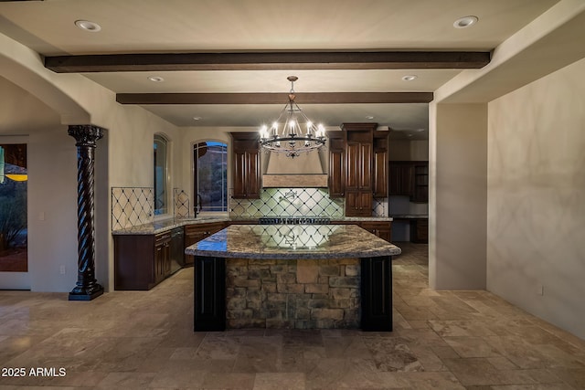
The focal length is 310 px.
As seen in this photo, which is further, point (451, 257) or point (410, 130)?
point (410, 130)

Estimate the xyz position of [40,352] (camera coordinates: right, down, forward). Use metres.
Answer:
(-2.17, 1.36, 2.67)

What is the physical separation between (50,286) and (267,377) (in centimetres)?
373

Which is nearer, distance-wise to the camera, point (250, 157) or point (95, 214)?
point (95, 214)

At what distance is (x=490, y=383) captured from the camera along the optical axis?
2223 millimetres

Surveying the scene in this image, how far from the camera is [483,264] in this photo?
4.29 meters

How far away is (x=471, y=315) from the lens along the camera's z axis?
343 cm

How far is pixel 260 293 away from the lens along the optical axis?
310 centimetres

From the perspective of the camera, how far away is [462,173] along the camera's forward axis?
4270 millimetres

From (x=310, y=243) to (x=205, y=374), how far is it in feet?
4.55

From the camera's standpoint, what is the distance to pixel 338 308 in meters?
3.09

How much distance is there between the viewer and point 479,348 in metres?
2.71

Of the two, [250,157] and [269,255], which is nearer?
[269,255]

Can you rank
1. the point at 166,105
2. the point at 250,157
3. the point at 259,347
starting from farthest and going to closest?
the point at 250,157 → the point at 166,105 → the point at 259,347

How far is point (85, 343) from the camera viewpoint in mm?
2812

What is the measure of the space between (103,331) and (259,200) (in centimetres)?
385

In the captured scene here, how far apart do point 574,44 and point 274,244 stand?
9.83 feet

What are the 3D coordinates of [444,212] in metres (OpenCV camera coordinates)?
(2.10, 0.24, 4.28)

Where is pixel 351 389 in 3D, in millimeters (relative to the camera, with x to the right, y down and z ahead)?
(410, 1353, 2154)

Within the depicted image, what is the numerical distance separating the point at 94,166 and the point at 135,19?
2389 mm

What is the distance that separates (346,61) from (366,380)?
2769mm

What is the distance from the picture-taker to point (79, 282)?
3.96 metres

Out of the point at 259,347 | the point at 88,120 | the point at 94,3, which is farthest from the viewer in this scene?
the point at 88,120
